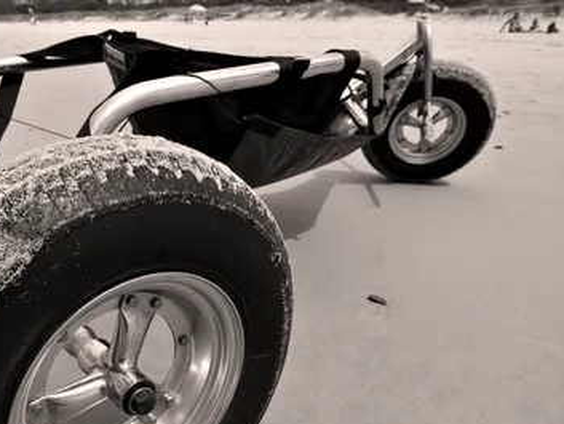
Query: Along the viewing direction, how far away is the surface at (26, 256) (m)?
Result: Approximately 1.01 m.
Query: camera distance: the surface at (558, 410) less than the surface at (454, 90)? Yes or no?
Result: Yes.
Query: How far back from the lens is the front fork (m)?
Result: Approximately 2.74 m.
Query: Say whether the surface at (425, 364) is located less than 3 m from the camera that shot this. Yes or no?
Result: Yes.
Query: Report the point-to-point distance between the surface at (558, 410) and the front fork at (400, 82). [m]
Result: Approximately 1.44 m.
